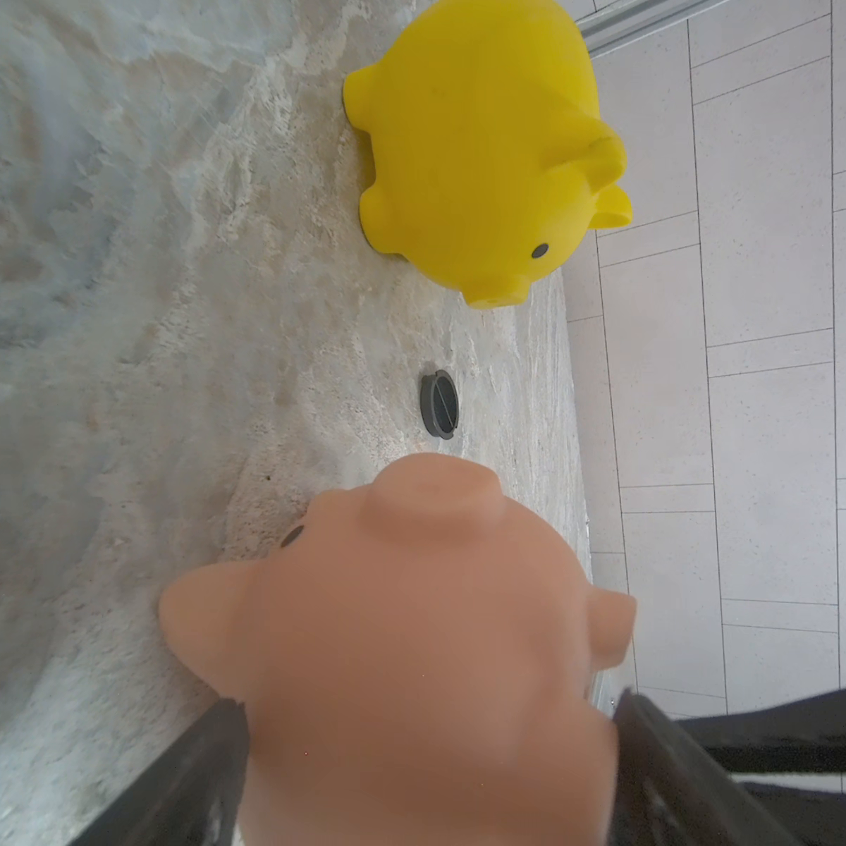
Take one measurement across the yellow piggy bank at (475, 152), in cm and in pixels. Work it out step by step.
Real span ~ 10.0 cm
Edges: (373, 167), (616, 133)
Span in pixels = sqrt((616 - 373)**2 + (167 - 133)**2) = 245 px
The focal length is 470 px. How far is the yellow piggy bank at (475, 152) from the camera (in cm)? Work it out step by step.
Depth = focal length * real span / span in pixels = 470 * 10.0 / 245 = 19.2 cm
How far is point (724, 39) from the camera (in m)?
0.56
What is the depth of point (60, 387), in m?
0.11
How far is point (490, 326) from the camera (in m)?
0.36
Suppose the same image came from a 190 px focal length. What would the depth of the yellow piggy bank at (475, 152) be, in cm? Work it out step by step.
Depth = focal length * real span / span in pixels = 190 * 10.0 / 245 = 7.8 cm
